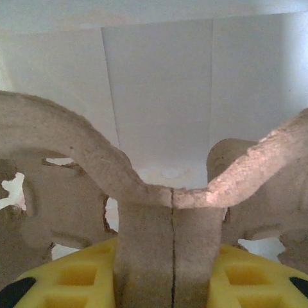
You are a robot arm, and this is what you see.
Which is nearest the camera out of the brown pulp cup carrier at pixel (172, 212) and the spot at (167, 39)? The brown pulp cup carrier at pixel (172, 212).
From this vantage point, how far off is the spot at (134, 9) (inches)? About 6.1 inches.
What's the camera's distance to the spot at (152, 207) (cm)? About 6.1 centimeters.
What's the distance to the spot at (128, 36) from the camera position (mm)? About 162 millimeters.
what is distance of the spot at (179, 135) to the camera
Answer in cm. About 19.0 centimeters.
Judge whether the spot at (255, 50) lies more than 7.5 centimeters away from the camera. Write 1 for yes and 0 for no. 1
